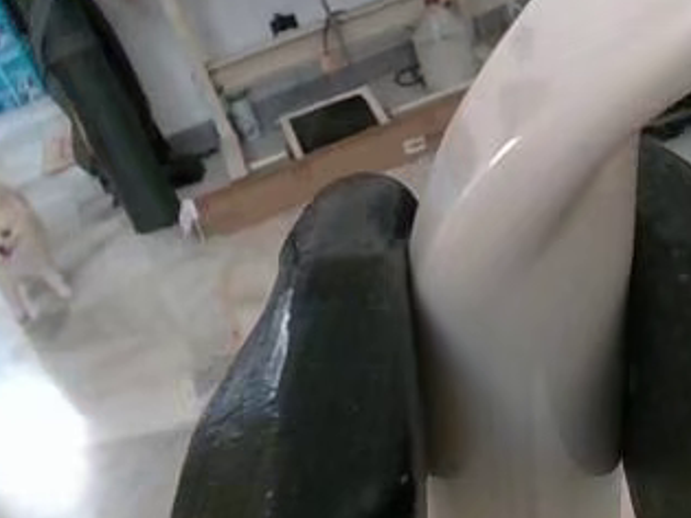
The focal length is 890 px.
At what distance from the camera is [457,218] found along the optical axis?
67mm

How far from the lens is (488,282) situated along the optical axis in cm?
6.8

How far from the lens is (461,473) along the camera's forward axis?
3.27 inches

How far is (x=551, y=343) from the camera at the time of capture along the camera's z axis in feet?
0.231

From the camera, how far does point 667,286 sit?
0.223 ft

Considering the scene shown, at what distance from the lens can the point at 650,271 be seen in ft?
0.231

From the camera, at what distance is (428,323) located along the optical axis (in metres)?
0.073

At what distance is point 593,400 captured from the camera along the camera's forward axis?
75 millimetres

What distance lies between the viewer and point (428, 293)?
2.84 inches
